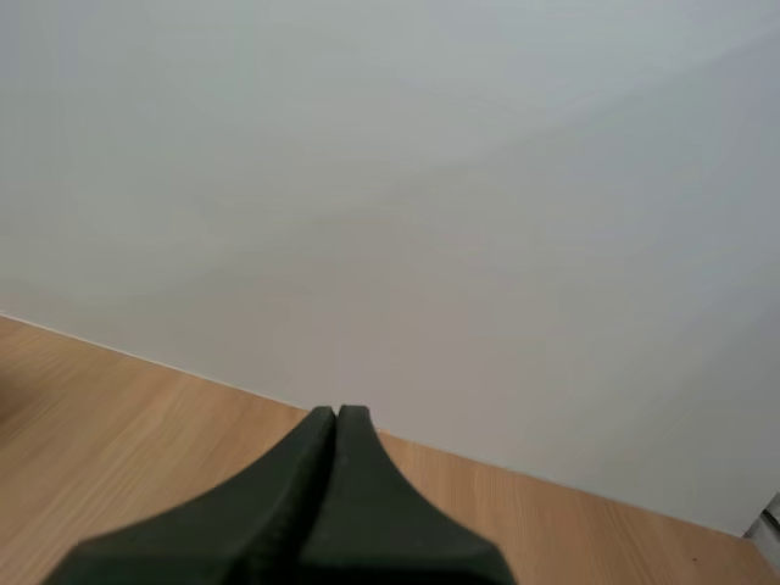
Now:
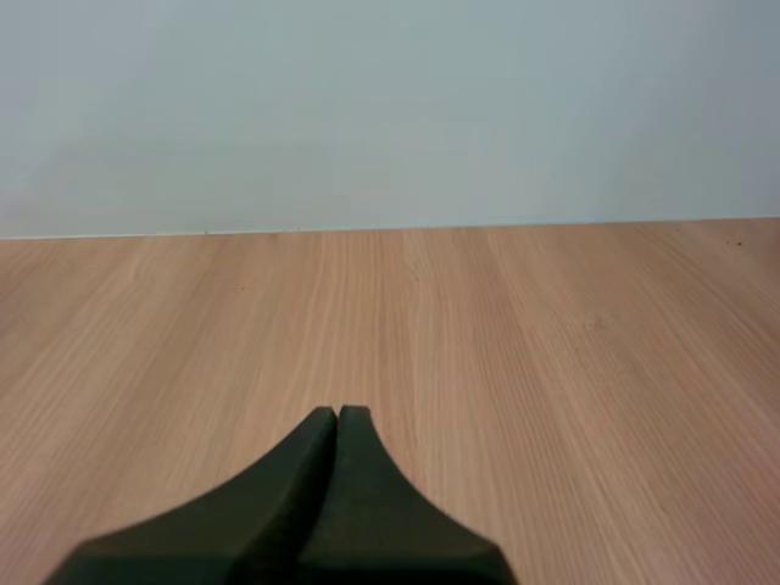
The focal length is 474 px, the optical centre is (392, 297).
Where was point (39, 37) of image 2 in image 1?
[172, 213]
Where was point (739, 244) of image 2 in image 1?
[693, 559]
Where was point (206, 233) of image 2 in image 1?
[236, 386]
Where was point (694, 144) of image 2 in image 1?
[671, 454]
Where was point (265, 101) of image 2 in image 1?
[327, 310]
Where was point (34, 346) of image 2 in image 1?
[60, 476]
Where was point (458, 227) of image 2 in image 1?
[453, 454]
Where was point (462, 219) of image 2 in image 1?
[458, 448]
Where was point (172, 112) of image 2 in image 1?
[249, 292]
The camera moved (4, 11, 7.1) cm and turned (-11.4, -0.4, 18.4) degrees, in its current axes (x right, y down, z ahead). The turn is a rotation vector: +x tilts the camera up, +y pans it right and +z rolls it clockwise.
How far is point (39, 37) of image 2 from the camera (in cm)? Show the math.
In image 1: (172, 213)
Lens distortion: small
With the camera's turn undone = (172, 213) rotated by (11.4, 0.4, -18.4) degrees = (136, 191)
Disparity in y = 191 − 37 = 154 px
Pixels from centre = 191 − 297 = -106 px
Depth = (focal length × move down − pixels from centre × move ahead) ÷ disparity = (474 × 11 − (-106) × 7.1) ÷ 154 = (5214 − (-752.6)) ÷ 154 = 5966.6 ÷ 154 = 38.7 cm
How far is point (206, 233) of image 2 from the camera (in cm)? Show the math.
In image 1: (236, 386)
Lens distortion: small
With the camera's turn undone = (236, 386) rotated by (11.4, 0.4, -18.4) degrees = (264, 335)
Disparity in y = 335 − 233 = 102 px
Pixels from centre = 335 − 297 = 38 px
Depth = (focal length × move down − pixels from centre × move ahead) ÷ disparity = (474 × 11 − 38 × 7.1) ÷ 102 = (5214 − 269.8) ÷ 102 = 4944.2 ÷ 102 = 48.5 cm
